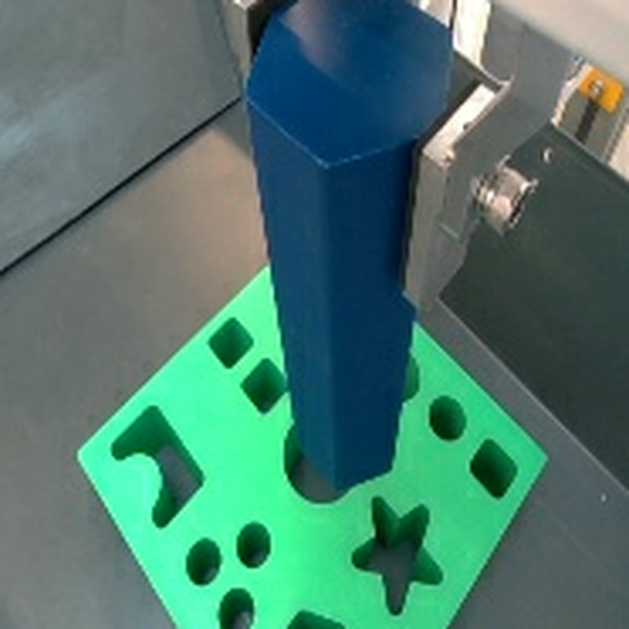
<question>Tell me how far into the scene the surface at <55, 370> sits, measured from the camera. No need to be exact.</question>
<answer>About 0.44 m from the camera.</answer>
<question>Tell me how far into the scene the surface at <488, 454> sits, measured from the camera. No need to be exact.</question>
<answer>About 0.37 m from the camera.</answer>
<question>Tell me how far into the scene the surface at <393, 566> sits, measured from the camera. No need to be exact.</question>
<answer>About 0.37 m from the camera.</answer>
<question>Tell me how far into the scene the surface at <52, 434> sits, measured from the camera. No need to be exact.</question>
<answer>About 0.41 m from the camera.</answer>
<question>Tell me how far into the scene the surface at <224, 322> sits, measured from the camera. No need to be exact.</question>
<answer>About 0.40 m from the camera.</answer>
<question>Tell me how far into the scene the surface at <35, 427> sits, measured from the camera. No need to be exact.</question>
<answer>About 0.42 m from the camera.</answer>
